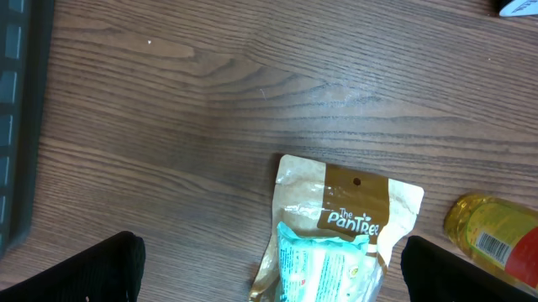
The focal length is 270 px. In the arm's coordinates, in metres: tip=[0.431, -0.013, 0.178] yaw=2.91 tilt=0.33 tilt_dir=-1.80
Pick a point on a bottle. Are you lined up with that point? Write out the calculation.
Bottle: at (490, 225)
Spot straight below the gripper: (269, 163)
Gap right in the image ≈ 0.190 m
Gap up in the image ≈ -0.045 m
Image right, in the arm's axes = (cos(yaw), sin(yaw)) = (cos(2.91), sin(2.91)) = (-0.973, 0.230)
Image up, in the arm's axes = (-sin(yaw), cos(yaw)) = (-0.230, -0.973)
Move = gap right * image right + gap up * image up = 0.190 * (-0.973, 0.230) + (-0.045) * (-0.230, -0.973) = (-0.175, 0.087) m
Goal = tip + move = (0.431, -0.013) + (-0.175, 0.087) = (0.256, 0.074) m
Length of the move = sqrt((-0.175)^2 + 0.087^2) = 0.195 m
Lined up (within 0.02 m)? 0.195 >= 0.02, so no
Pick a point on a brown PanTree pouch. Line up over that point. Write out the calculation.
Brown PanTree pouch: at (334, 201)
Spot straight below the gripper: (269, 163)
Gap right in the image ≈ 0.059 m
Gap up in the image ≈ -0.028 m
Image right, in the arm's axes = (cos(yaw), sin(yaw)) = (cos(2.91), sin(2.91)) = (-0.973, 0.230)
Image up, in the arm's axes = (-sin(yaw), cos(yaw)) = (-0.230, -0.973)
Move = gap right * image right + gap up * image up = 0.059 * (-0.973, 0.230) + (-0.028) * (-0.230, -0.973) = (-0.051, 0.041) m
Goal = tip + move = (0.431, -0.013) + (-0.051, 0.041) = (0.380, 0.028) m
Length of the move = sqrt((-0.051)^2 + 0.041^2) = 0.065 m
Already lined up (within 0.02 m)? 0.065 >= 0.02, so no
